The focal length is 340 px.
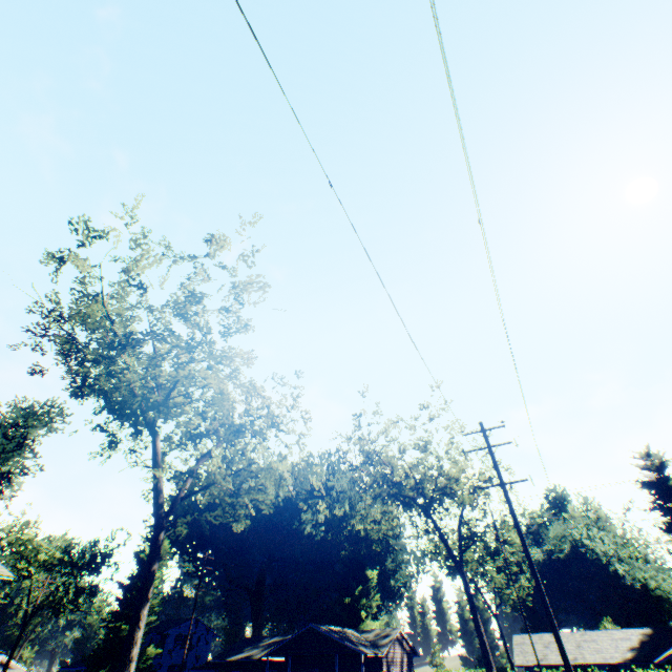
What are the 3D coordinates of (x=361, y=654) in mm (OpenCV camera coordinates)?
(2292, 28394, 29938)

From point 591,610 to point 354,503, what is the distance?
136 feet

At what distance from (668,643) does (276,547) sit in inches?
2000

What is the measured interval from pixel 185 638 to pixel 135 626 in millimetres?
58491

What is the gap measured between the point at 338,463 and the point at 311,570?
17.8 metres

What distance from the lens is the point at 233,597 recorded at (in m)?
64.4

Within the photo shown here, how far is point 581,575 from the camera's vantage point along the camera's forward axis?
169 feet

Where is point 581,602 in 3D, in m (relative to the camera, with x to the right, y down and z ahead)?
(37.72, 40.95, 51.69)

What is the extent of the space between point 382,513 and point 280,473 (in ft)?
79.2

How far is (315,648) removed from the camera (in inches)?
1251

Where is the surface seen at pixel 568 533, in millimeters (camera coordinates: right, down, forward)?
(38546, 32803, 55688)

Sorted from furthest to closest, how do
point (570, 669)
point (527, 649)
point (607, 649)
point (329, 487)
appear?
point (329, 487) > point (527, 649) > point (607, 649) > point (570, 669)

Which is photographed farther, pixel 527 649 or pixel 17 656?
pixel 17 656

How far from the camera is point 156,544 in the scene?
582 inches

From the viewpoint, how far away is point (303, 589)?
56688 millimetres

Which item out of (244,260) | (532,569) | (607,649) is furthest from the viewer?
(607,649)

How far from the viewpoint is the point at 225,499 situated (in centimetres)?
1698

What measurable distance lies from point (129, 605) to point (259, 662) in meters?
16.8

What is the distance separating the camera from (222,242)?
1484 cm

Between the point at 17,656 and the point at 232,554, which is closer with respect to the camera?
the point at 232,554

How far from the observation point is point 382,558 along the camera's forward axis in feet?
211

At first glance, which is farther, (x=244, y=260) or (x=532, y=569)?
(x=244, y=260)

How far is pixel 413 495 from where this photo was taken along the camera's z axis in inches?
1615
